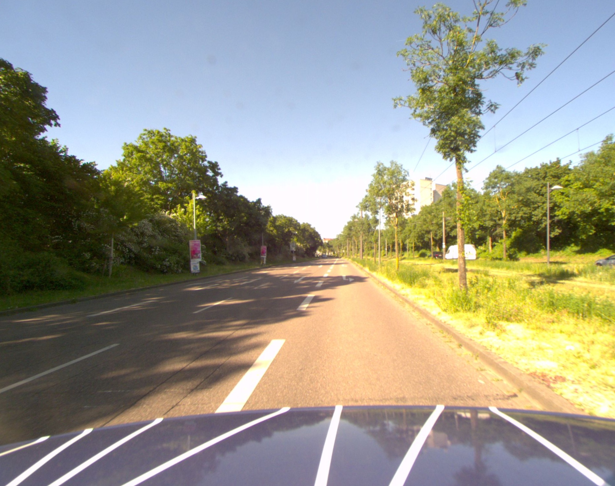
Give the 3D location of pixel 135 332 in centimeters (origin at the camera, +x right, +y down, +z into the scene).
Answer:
(-394, 210, 740)

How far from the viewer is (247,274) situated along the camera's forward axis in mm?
26969

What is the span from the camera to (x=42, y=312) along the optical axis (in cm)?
1112

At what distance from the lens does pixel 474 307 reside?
5926 millimetres

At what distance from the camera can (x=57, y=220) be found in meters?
19.6

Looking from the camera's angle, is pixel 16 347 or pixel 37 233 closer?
pixel 16 347

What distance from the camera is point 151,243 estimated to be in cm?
2465

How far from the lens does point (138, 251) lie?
77.7 feet

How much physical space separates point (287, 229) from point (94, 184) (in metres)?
40.9

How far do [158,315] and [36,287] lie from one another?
780cm

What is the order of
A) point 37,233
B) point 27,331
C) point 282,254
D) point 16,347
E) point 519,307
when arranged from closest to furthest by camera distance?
1. point 519,307
2. point 16,347
3. point 27,331
4. point 37,233
5. point 282,254

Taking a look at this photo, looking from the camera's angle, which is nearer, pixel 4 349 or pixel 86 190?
pixel 4 349

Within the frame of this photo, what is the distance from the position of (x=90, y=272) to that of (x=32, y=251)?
2.98 meters

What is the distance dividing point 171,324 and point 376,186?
10621 millimetres

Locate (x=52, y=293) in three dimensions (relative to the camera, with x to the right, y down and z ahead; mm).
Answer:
(-10896, 2214, 14209)

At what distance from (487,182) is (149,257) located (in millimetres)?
29208

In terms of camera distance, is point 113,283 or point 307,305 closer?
point 307,305

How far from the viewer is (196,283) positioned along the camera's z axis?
2010 centimetres

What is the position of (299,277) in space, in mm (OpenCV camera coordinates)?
(-444, 2478, 21138)

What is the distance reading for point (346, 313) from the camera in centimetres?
827

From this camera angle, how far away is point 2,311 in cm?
1052

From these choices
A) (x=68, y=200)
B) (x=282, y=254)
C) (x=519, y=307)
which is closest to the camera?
(x=519, y=307)

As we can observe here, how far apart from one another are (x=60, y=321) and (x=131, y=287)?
6929mm
